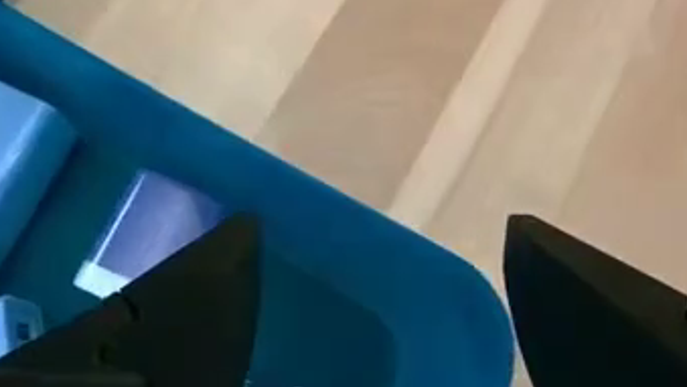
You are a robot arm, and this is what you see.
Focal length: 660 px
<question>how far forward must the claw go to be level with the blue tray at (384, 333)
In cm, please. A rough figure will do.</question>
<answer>About 6 centimeters.</answer>
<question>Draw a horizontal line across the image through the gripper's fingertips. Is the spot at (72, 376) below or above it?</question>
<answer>The spot at (72, 376) appears below the gripper's fingertips in the image.</answer>
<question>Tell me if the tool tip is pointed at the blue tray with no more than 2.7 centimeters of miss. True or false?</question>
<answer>False.</answer>
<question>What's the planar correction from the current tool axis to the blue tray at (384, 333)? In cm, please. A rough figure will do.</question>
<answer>Right: 1 centimeter / down: 7 centimeters.</answer>
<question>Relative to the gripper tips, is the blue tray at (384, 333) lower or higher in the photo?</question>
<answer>The blue tray at (384, 333) is lower in the photo.</answer>
